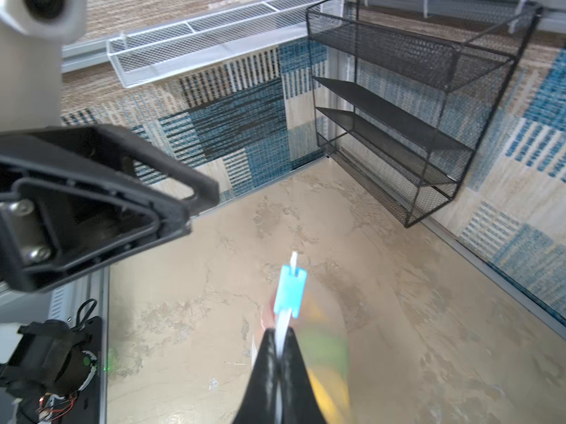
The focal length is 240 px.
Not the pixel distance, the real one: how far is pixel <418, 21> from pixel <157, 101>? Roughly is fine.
Looks like 53cm.
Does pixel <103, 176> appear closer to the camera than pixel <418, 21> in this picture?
yes
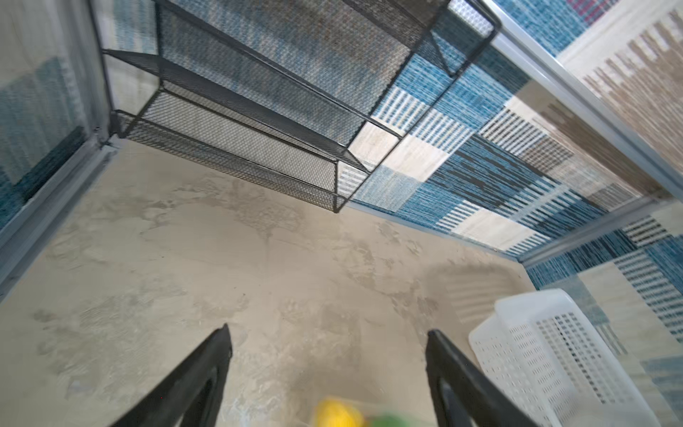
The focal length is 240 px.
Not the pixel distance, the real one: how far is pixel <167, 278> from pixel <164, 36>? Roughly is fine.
Looks like 31cm.
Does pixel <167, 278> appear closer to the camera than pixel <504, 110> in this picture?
yes
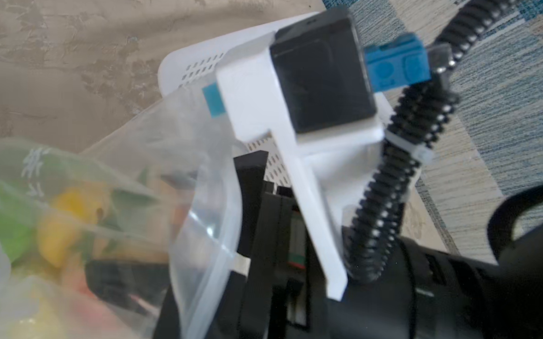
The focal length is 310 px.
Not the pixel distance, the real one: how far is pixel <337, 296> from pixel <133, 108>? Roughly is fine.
Looks like 31cm.
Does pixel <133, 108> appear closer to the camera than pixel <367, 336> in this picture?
no
